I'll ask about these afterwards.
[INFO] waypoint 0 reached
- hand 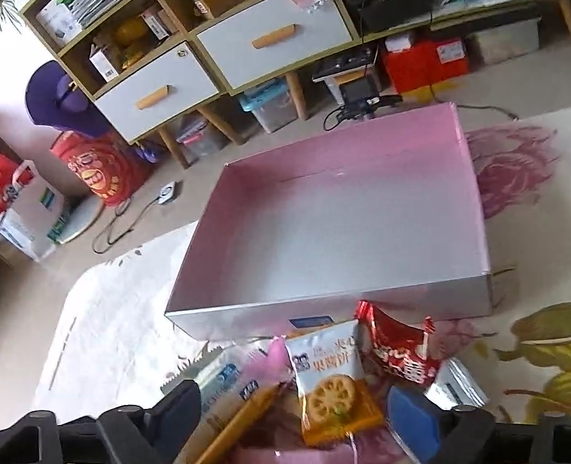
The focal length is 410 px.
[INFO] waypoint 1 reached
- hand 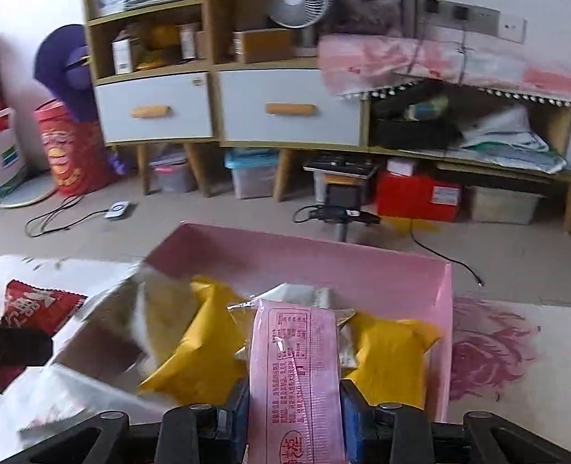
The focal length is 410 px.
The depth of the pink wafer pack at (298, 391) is 12.1 centimeters.
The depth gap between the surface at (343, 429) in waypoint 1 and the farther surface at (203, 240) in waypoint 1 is 27.8 centimeters.
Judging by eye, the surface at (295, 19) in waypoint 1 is 99.8 centimeters from the camera.
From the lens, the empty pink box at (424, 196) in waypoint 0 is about 34.1 centimeters away.
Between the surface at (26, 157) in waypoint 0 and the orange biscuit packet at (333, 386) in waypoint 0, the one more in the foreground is the orange biscuit packet at (333, 386) in waypoint 0.
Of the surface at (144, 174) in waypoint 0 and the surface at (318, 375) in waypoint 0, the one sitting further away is the surface at (144, 174) in waypoint 0.
